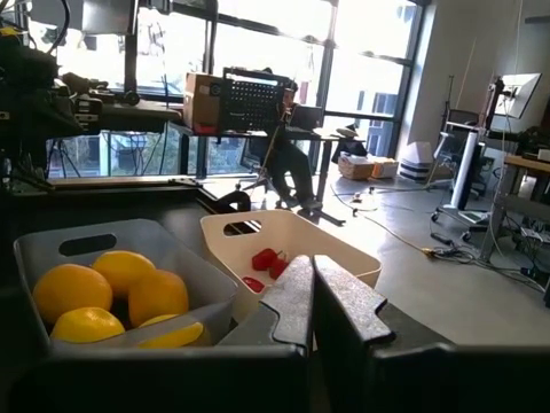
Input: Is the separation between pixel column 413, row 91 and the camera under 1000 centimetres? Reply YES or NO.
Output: YES
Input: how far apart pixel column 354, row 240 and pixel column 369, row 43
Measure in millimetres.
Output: Roughly 2663 millimetres.
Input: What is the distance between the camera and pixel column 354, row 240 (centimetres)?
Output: Close to 302 centimetres.
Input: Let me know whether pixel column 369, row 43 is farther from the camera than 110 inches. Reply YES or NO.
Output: YES
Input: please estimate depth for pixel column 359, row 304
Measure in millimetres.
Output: Depth: 72 millimetres.
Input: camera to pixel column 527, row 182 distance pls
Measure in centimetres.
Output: Close to 289 centimetres.
